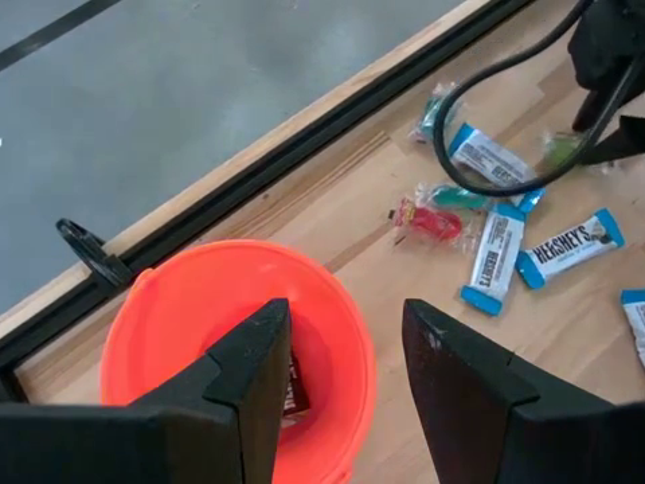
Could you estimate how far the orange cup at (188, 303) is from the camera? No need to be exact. 11 in
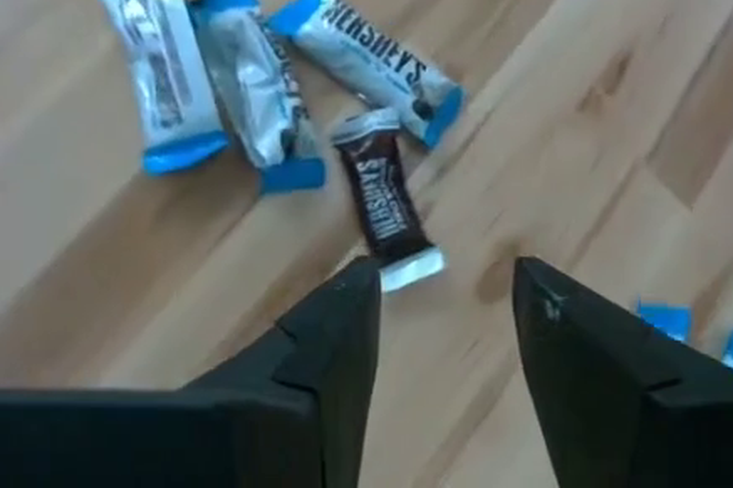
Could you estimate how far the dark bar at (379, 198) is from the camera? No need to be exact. 9 in
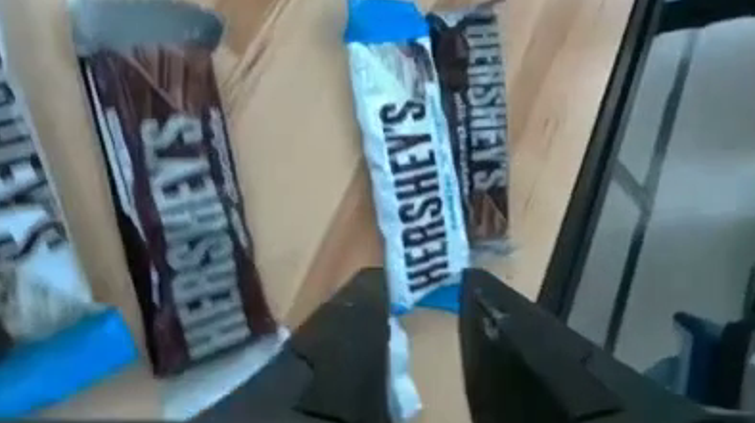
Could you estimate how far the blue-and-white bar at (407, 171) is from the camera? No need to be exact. 7 in
